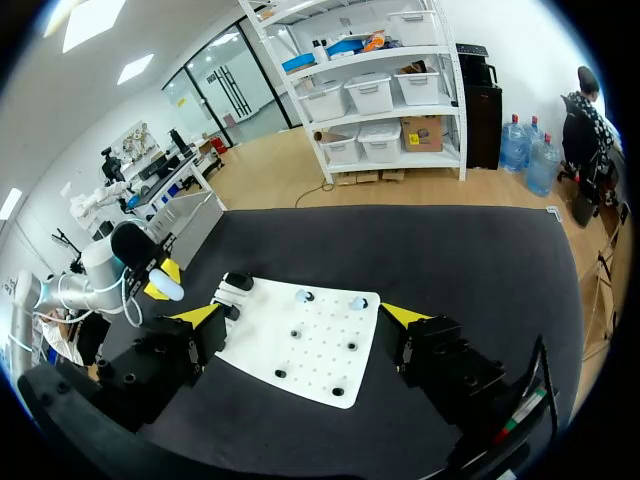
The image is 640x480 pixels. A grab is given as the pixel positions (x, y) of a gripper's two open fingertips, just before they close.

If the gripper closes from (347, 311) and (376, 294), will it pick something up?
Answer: No

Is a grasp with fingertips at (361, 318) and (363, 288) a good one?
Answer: Yes

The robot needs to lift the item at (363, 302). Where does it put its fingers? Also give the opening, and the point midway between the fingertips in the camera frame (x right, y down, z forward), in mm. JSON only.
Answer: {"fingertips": [[358, 314], [361, 292]], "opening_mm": 32, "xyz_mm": [70, 93, 265]}

